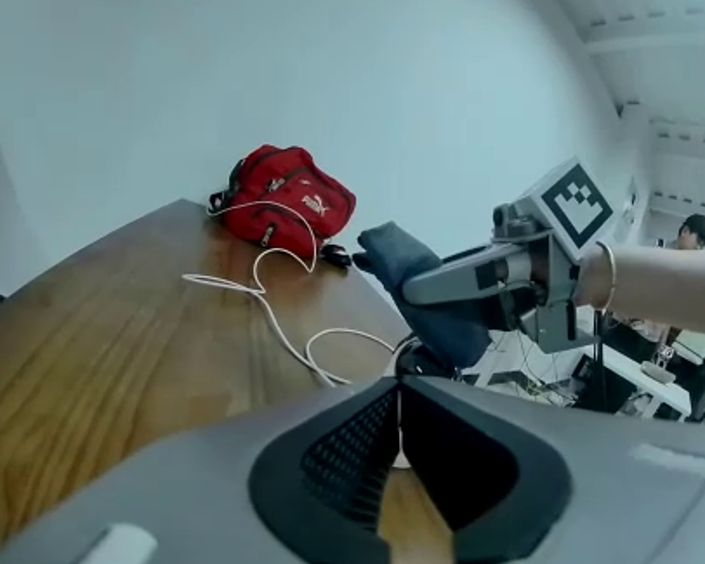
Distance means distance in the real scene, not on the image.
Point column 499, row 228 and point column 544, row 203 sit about 0.072 m from each other.
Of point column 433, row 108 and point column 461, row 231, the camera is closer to point column 433, row 108.
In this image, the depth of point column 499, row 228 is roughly 0.230 m.
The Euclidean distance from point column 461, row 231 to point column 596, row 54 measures 1.966 m.
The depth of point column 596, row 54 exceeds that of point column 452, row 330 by 0.824 m.
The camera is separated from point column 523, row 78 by 0.983 m.
